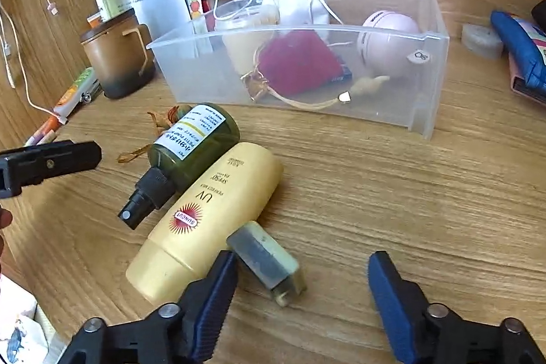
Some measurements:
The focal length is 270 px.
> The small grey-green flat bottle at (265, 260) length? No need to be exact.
0.04 m.
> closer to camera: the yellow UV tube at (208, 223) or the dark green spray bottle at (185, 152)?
The yellow UV tube.
